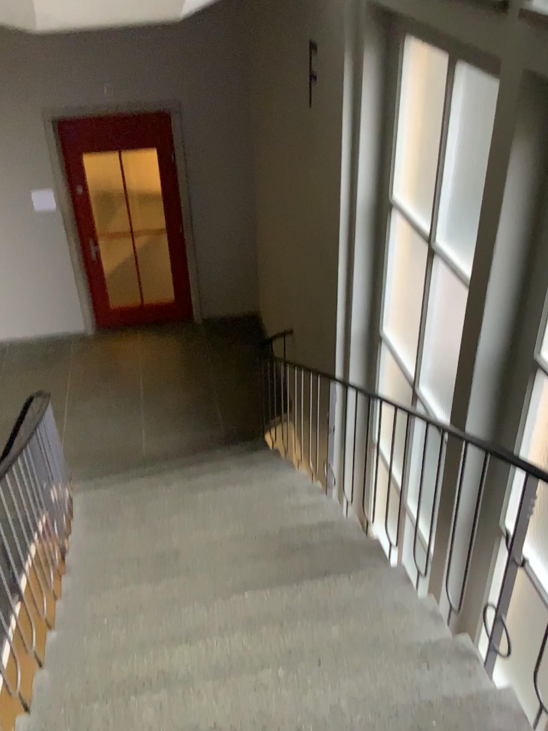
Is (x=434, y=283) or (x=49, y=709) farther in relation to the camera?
(x=434, y=283)

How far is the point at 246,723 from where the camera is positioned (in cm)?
224

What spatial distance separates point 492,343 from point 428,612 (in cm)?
112

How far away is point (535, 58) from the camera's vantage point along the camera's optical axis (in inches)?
78.4

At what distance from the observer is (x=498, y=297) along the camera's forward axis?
2602mm

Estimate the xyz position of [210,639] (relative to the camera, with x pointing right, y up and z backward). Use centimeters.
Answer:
(-25, -109, -286)

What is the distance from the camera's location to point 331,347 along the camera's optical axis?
4.82 meters

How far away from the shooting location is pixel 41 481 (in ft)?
11.3

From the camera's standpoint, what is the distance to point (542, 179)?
2385 millimetres

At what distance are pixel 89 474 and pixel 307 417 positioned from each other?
154 centimetres

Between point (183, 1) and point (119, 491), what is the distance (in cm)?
295

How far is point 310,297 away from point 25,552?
265 centimetres

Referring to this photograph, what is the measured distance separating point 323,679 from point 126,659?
80cm

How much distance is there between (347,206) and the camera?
14.3 ft

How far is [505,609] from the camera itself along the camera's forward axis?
7.89 feet

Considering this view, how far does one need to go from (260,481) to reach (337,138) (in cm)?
225

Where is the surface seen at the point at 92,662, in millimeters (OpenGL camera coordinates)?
(-700, -1146, -2772)

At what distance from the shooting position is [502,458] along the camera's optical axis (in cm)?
264

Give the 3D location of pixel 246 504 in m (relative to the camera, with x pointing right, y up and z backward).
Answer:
(-0.17, -0.86, -4.40)

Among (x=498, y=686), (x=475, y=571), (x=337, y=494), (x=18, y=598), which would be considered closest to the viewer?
(x=498, y=686)

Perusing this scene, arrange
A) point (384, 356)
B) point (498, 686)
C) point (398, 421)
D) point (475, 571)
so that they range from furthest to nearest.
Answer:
point (384, 356) → point (398, 421) → point (475, 571) → point (498, 686)

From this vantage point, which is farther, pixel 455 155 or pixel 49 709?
pixel 455 155

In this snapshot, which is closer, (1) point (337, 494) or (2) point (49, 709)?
(2) point (49, 709)
